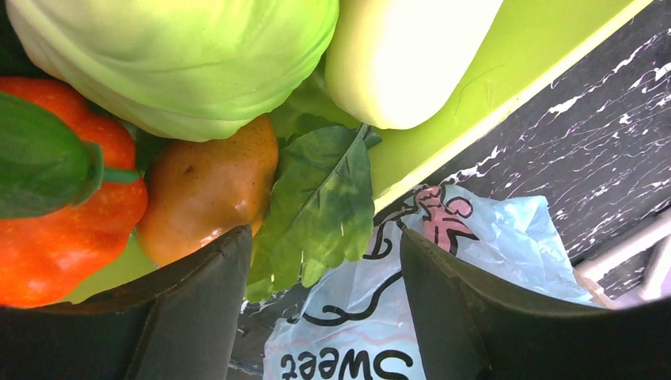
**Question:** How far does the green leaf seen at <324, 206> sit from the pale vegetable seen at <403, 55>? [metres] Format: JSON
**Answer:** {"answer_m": 0.07}

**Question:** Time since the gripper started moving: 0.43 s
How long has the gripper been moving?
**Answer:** 0.43 s

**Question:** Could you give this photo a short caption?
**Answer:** Gripper reaching toward assorted produce

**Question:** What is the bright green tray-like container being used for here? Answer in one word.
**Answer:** Holding

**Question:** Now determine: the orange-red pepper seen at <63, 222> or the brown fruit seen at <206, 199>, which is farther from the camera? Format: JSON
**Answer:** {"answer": "brown fruit"}

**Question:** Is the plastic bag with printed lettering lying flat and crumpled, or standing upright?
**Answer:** The bag is lying crumpled on the dark surface.

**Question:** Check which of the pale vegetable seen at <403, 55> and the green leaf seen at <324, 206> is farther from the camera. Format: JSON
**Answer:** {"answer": "green leaf"}

